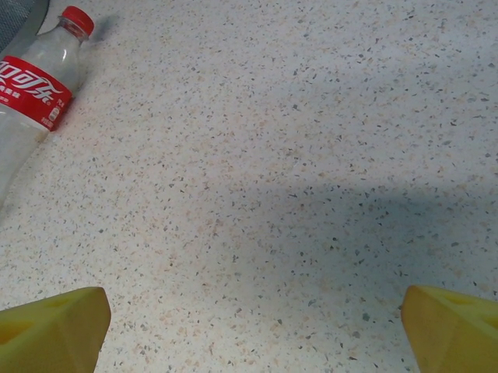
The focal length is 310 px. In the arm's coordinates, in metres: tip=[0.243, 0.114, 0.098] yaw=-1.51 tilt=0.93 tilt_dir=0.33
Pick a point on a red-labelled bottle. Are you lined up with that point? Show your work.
Red-labelled bottle: pixel (40, 81)
Going straight down, the gripper lands at: (309, 313)
Offset right in the image ≈ -0.226 m
Offset up in the image ≈ 0.205 m
Image right, in the arm's axes = (cos(yaw), sin(yaw)) = (cos(-1.51), sin(-1.51)) = (0.061, -0.998)
Image up, in the arm's axes = (-sin(yaw), cos(yaw)) = (0.998, 0.061)
Move = offset right · image right + offset up · image up = -0.226 · (0.061, -0.998) + 0.205 · (0.998, 0.061) = (0.191, 0.238) m
New position = tip + move = (0.243, 0.114) + (0.191, 0.238) = (0.434, 0.352) m
Distance to move = √(0.191² + 0.238²) = 0.305 m
Lined up (within 0.02 m)? 0.305 ≥ 0.02, so no
